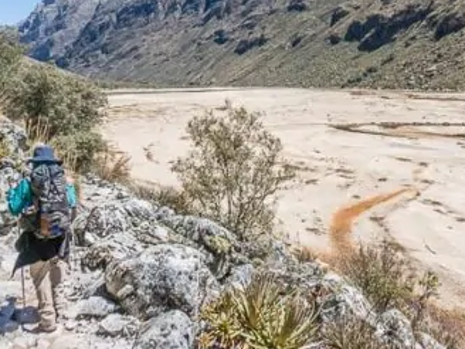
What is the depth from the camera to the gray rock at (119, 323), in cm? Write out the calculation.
Edge pixels: (97, 325), (137, 325)
Physical size across the view: about 38.8 cm
Apparent size = 137 - 97 = 40 px
Focal length: about 530 px
Distance = focal length * physical size / apparent size = 530 * 38.8 / 40 = 514.1 cm
